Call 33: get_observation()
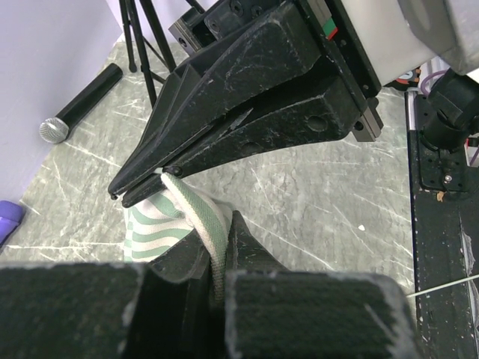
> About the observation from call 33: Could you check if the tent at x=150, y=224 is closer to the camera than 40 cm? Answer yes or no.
Yes.
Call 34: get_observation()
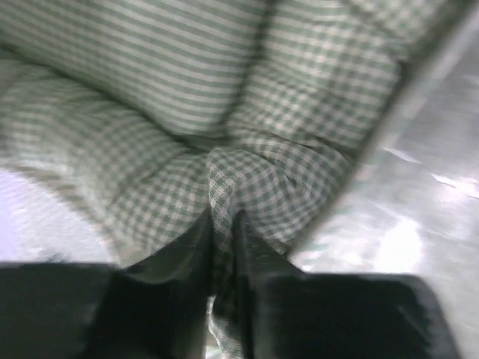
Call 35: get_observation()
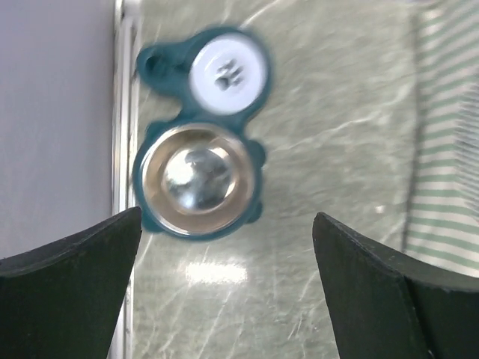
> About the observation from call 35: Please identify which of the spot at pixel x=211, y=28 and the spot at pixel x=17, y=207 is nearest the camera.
spot at pixel x=17, y=207
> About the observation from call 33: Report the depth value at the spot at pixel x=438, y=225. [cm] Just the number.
44.0
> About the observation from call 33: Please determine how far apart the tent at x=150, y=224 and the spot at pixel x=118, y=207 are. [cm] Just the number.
38.9
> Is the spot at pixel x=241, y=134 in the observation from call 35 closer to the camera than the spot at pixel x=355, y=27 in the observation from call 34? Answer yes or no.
No.
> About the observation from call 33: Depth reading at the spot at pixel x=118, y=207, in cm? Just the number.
53.1
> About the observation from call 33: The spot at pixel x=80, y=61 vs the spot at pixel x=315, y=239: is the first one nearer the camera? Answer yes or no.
No.
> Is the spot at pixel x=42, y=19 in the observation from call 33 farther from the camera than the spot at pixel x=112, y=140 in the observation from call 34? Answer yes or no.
Yes.
